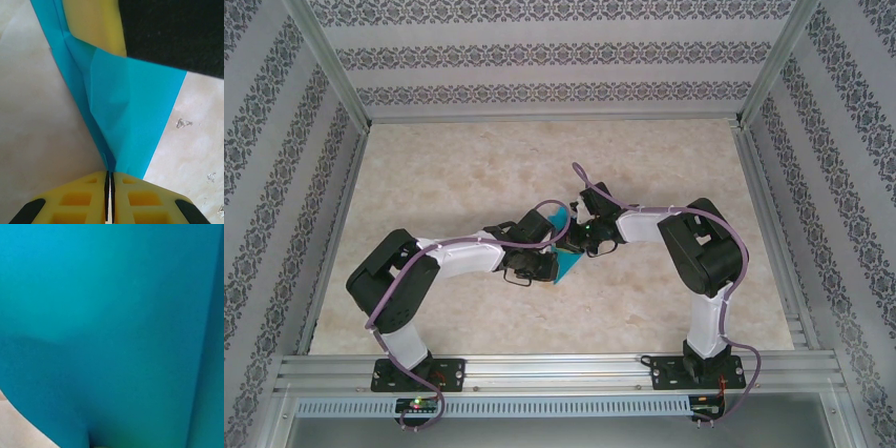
Operator: Along the viewing direction, how far away is the paper at (98,285) (millimetres)? Reply in plain English.
Robot: The paper at (98,285) sits about 66 millimetres away.
Operator: The spot at (171,328) — depth (millimetres)? Reply in plain English.
Robot: Close to 63 millimetres.
Operator: How far from the camera would you say the spot at (190,384) is (millimetres)? Reply in plain English.
Robot: Estimated at 64 millimetres.
